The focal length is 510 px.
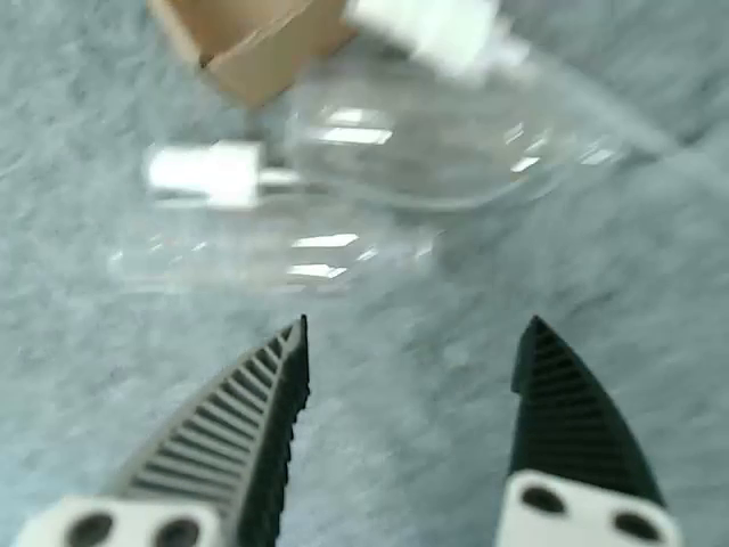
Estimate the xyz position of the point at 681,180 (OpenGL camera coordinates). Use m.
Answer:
(0.111, 0.034, -0.180)

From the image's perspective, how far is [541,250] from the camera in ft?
0.619

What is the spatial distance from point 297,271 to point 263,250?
0.016m

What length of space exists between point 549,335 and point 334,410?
0.111 meters

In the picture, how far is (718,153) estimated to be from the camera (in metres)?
0.177

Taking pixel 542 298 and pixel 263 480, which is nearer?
pixel 263 480

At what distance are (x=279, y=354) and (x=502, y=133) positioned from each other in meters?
0.121

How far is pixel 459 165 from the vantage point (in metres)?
0.190

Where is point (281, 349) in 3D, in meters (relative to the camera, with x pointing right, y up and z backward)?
(-0.018, -0.016, -0.117)

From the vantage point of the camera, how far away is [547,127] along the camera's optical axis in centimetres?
18.4

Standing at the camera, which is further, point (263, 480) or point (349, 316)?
point (349, 316)

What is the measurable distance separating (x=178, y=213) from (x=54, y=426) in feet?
0.363

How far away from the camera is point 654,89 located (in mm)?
178

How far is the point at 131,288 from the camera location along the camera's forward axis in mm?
215

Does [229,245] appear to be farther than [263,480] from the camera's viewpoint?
Yes

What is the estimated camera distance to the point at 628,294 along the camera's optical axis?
0.186m

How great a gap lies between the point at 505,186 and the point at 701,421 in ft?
0.364

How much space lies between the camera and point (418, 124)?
0.191m

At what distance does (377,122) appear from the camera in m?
0.193

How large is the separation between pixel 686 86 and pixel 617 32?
3.0 cm

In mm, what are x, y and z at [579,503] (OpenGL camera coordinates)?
(31, -32, -73)
